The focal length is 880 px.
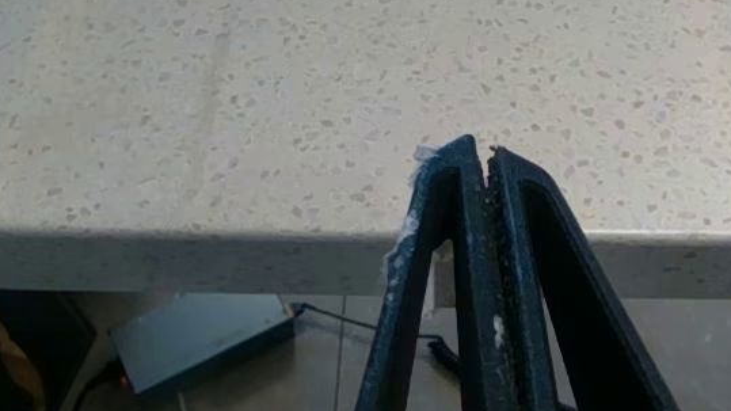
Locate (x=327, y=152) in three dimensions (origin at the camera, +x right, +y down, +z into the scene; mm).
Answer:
(-11, -17, 273)

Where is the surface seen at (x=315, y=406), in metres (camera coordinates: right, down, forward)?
(-0.061, 0.256, 1.143)

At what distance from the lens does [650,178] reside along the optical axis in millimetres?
262

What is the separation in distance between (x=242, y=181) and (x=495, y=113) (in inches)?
3.23

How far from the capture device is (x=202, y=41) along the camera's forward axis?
30.2cm

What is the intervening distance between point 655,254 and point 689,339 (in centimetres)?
97.2

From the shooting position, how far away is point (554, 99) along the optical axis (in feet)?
0.919

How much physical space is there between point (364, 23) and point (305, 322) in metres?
0.943

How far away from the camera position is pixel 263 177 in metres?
0.271

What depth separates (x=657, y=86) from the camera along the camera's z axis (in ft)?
0.922

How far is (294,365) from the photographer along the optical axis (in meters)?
1.180

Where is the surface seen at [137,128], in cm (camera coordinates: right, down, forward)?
(-7.1, -2.5, 28.4)

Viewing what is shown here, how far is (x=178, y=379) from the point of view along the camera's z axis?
112.5cm

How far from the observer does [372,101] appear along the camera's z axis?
0.931ft

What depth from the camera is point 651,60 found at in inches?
11.33
